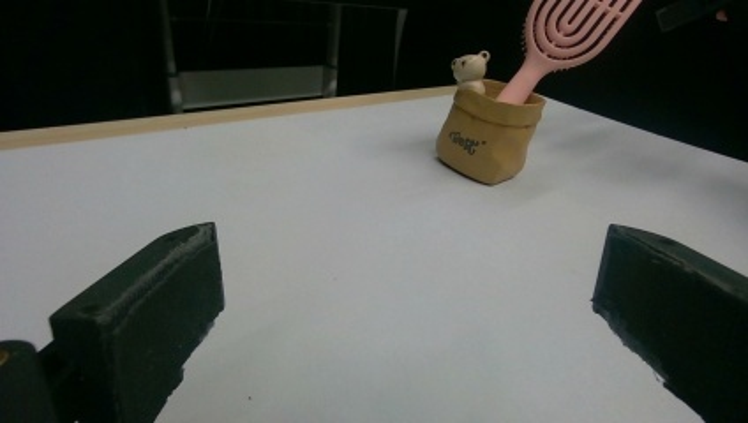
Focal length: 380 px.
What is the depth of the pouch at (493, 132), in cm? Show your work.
Actual size: about 7.4 cm
Edges: (449, 116), (527, 145)
Size in pixels = sqrt((527 - 449)^2 + (145 - 116)^2) = 83 px
Depth = focal length * actual size / size in pixels = 380 * 7.4 / 83 = 33.9 cm
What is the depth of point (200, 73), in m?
1.595
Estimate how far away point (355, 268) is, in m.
0.235
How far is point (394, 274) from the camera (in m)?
0.235
